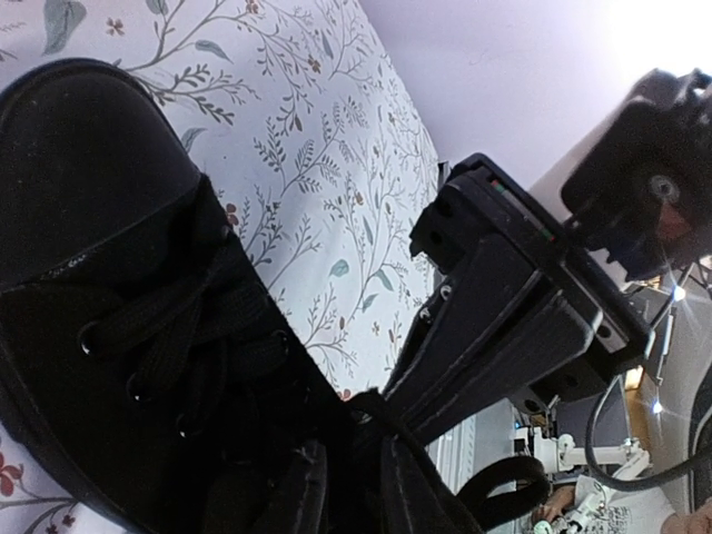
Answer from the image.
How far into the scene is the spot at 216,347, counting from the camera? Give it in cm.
8.7 cm

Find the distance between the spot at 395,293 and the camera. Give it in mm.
310 mm

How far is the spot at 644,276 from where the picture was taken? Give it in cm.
8.1 cm

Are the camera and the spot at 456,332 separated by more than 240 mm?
No

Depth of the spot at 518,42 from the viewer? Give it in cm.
48.1 cm

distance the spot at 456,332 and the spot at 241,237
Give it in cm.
10.8 cm

